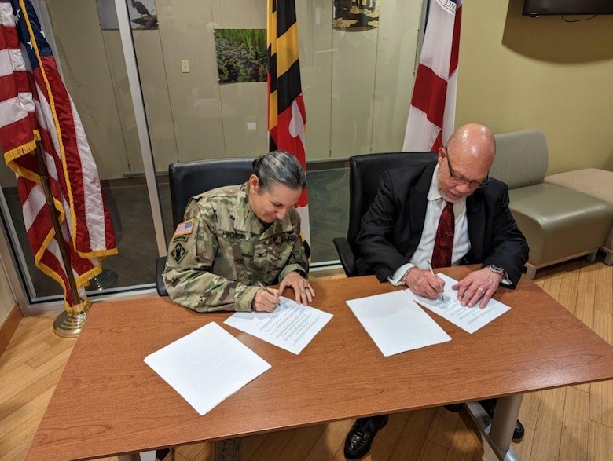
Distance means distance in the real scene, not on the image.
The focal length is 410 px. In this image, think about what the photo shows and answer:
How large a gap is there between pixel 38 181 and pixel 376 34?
223 centimetres

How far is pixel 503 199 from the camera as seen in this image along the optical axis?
5.41 feet

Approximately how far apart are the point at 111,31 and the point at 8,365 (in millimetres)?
1828

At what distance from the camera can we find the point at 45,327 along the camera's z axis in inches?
93.5

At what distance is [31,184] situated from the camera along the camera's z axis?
6.63 feet

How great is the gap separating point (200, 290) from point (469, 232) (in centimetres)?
107

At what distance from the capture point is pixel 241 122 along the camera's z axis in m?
2.86

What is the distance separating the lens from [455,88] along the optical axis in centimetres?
245

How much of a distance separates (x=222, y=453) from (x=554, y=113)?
344cm

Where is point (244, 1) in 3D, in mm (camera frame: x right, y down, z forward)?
(-380, -1395, 2469)

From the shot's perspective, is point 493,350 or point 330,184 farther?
point 330,184

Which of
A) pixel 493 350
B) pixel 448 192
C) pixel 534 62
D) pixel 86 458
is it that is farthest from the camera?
pixel 534 62

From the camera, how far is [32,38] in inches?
70.3

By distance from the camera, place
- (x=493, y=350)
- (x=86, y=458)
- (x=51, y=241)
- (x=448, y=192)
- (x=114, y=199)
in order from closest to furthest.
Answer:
(x=86, y=458), (x=493, y=350), (x=448, y=192), (x=51, y=241), (x=114, y=199)

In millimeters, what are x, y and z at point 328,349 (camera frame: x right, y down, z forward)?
(60, 332, 1128)

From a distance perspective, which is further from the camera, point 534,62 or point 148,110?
point 534,62

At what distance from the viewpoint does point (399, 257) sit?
1.52 metres

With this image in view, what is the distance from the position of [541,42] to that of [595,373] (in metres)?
2.84

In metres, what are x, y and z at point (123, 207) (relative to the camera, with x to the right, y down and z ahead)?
(-1.21, -0.15, 2.70)

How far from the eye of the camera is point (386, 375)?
1.05m

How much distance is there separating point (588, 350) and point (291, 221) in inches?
39.2

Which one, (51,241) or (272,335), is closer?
(272,335)

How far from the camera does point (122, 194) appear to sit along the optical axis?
8.57 ft
